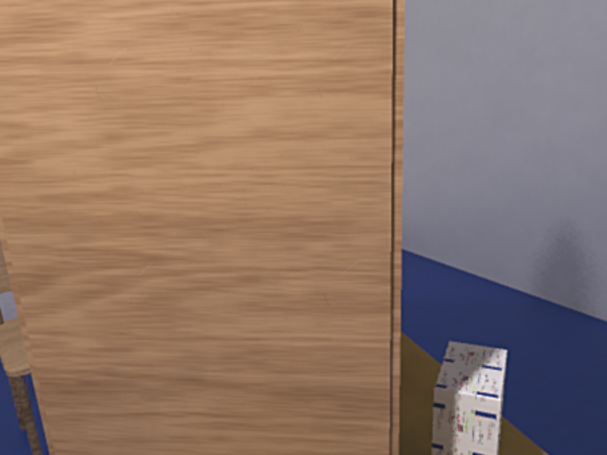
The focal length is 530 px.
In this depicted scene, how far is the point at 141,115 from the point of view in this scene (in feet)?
1.31

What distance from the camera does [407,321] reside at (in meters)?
2.82

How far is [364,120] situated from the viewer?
1.236 ft

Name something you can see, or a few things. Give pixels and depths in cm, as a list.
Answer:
- box (466, 434): 54.4 cm

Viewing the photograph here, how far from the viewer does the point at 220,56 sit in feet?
1.24

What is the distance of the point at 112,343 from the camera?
1.521 ft

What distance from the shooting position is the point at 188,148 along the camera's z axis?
1.316 feet

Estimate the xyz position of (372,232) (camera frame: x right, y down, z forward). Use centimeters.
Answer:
(5.3, 0.4, 40.1)

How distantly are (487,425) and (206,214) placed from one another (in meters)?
0.36

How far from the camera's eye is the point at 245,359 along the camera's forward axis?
17.76 inches

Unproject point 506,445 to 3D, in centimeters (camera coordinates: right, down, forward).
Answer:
(27.3, 29.3, 69.4)

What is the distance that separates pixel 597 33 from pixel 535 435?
1872 millimetres

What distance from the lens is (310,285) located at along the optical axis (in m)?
0.42

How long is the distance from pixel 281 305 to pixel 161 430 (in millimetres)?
172
